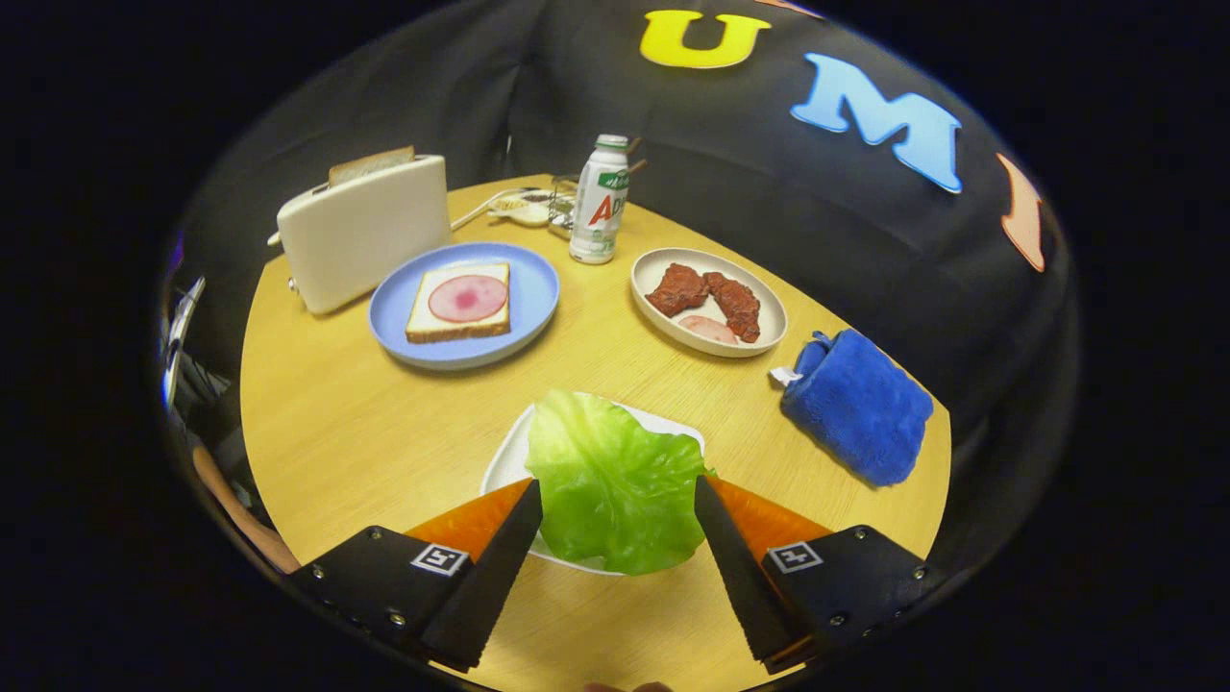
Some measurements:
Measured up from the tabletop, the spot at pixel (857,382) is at 7 cm.
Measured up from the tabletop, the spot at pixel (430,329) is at 2 cm.
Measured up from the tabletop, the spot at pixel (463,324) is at 2 cm.
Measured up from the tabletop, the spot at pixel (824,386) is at 6 cm.
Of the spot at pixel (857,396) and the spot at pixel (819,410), the spot at pixel (857,396) is higher.
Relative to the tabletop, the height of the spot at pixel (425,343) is 0 cm.
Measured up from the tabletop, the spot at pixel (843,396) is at 6 cm.
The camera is 22 cm above the tabletop.
